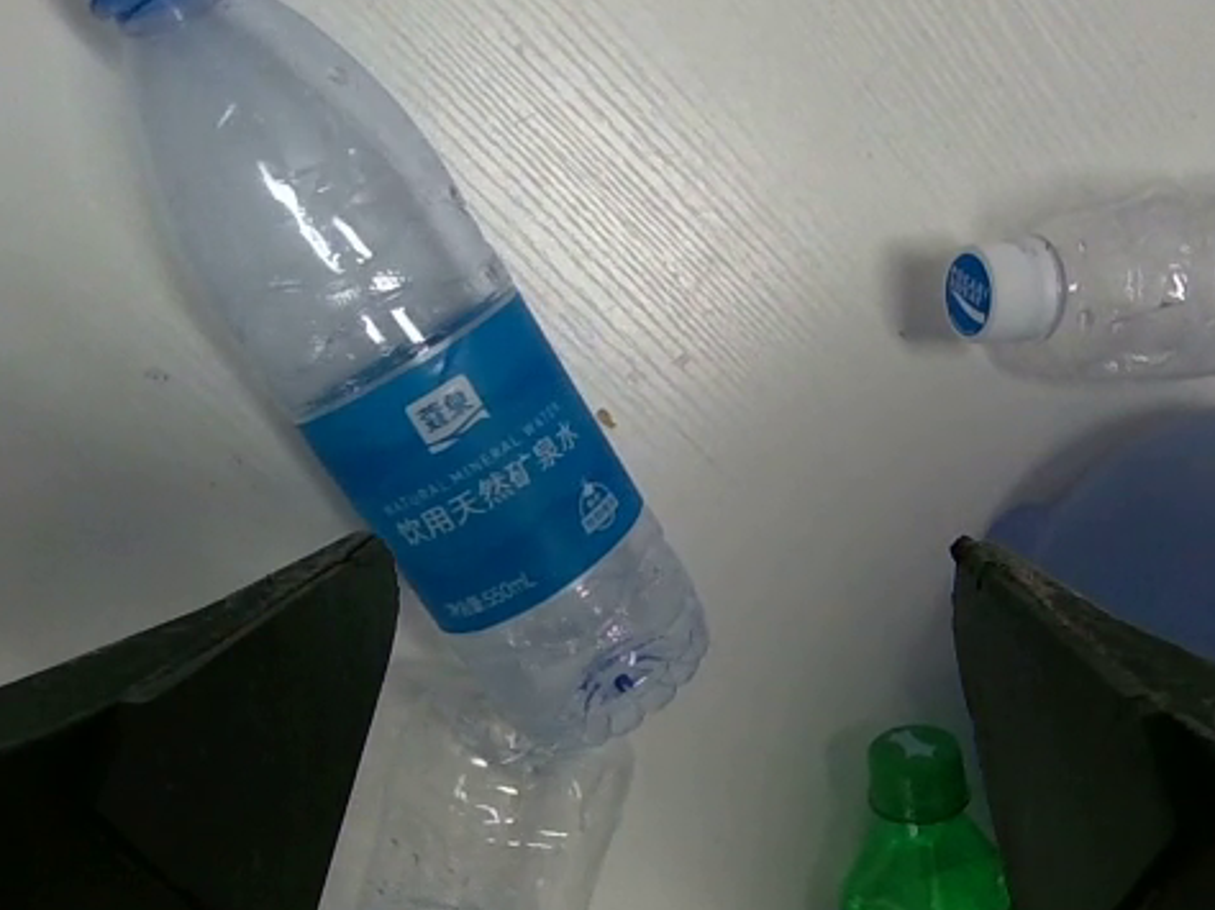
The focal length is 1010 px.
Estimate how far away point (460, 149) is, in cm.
27.5
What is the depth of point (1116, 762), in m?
0.090
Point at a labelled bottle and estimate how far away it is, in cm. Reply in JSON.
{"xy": [324, 231], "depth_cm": 22.7}
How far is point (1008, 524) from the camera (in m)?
0.343
